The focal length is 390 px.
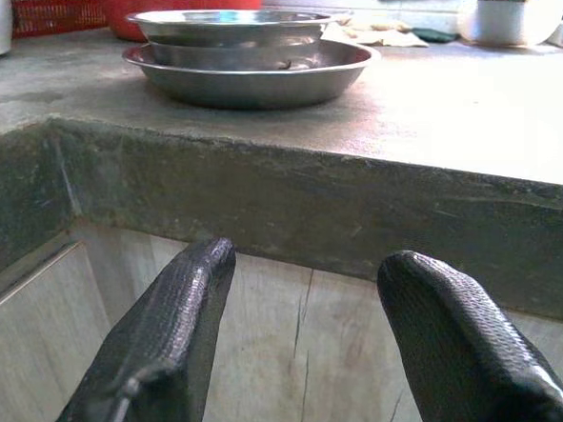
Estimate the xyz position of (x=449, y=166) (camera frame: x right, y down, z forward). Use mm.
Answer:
(80, -21, 183)

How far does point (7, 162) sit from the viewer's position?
214 mm

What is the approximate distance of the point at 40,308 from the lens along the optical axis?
25.5cm

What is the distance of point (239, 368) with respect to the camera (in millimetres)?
351

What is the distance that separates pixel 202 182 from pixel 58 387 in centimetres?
19.6

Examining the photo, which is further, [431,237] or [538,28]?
[538,28]

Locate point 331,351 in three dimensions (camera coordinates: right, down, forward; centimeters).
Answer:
(4.0, 11.2, 30.3)

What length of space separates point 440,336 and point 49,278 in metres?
0.264

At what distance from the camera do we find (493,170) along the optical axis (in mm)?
181

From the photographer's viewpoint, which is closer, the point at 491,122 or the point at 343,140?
the point at 343,140

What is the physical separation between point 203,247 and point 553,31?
67.2 cm

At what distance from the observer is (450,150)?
20.3 cm

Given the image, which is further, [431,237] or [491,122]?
[491,122]

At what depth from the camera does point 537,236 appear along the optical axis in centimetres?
18.0

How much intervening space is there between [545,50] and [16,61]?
0.651 m

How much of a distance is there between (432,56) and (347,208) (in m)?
0.364

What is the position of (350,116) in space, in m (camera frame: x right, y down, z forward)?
(0.045, -0.061, 0.250)

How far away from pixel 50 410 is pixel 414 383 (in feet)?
0.981

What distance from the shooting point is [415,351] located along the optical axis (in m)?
0.082

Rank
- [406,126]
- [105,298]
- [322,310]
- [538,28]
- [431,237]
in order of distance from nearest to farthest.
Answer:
1. [431,237]
2. [406,126]
3. [322,310]
4. [105,298]
5. [538,28]

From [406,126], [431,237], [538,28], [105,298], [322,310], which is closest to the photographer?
[431,237]

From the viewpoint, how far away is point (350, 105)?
275 mm

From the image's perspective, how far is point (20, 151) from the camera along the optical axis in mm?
222
